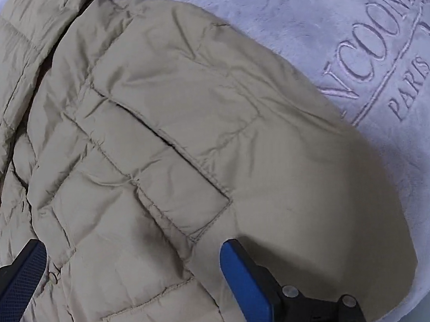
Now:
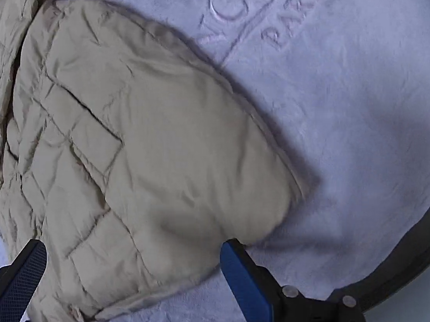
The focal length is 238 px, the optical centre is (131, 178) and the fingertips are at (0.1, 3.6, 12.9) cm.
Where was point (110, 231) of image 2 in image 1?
[187, 304]
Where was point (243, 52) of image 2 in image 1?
[374, 118]
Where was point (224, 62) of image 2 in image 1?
[356, 123]
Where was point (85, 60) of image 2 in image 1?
[172, 79]
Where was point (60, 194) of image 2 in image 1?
[103, 247]
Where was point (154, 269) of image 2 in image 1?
out of view
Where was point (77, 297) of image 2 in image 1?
out of view
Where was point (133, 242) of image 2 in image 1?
[222, 318]
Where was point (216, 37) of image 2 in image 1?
[345, 93]
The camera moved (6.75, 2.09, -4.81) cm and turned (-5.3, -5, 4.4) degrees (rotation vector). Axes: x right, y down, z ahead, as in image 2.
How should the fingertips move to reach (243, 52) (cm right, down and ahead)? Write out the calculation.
Match in image 1: (374, 118)
Lens distortion: too large to triangulate
Estimated depth ~ 11.6 cm
Right of the camera ~ 6.7 cm
Down from the camera ~ -7.5 cm
Offset = (right, down, depth) - fingertips = (6.7, -7.5, 11.6) - (0.1, 3.6, 12.9) = (6.6, -11.1, -1.3) cm
If I closed now, would that point be between the fingertips? no
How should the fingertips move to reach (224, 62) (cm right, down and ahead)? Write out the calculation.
Match in image 1: (356, 123)
Lens distortion: too large to triangulate
Estimated depth ~ 12.6 cm
Right of the camera ~ 5.8 cm
Down from the camera ~ -7.2 cm
Offset = (right, down, depth) - fingertips = (5.8, -7.2, 12.6) - (0.1, 3.6, 12.9) = (5.7, -10.8, -0.3) cm
If I closed now, would that point be between the fingertips? no
